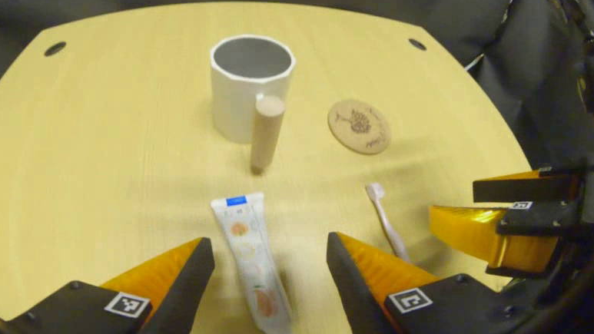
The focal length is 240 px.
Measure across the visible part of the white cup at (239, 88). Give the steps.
Actual size ≈ 6.1 cm
Edge pixels: (212, 88), (287, 88)
Size in pixels = 287 - 212 = 75 px
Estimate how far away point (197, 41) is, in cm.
34.7
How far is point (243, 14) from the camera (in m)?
0.42
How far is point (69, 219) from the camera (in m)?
0.16
